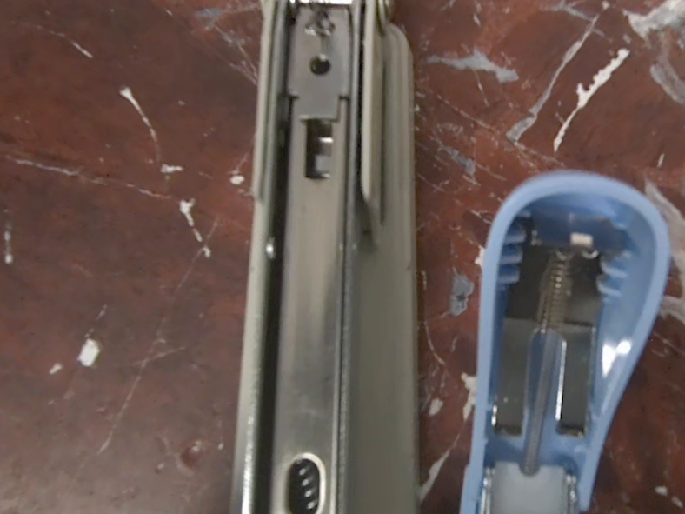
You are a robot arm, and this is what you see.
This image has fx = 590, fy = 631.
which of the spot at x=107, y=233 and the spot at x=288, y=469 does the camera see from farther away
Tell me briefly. That would be the spot at x=107, y=233.
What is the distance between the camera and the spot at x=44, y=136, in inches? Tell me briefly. Approximately 6in.
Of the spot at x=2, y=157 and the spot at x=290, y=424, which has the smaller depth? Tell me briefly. The spot at x=290, y=424 is closer to the camera.
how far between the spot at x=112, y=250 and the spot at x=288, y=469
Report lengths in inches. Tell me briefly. About 3in, straight-line.
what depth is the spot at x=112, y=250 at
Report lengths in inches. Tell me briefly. Estimated at 6in.
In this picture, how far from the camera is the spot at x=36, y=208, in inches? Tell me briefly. It's 6in away.
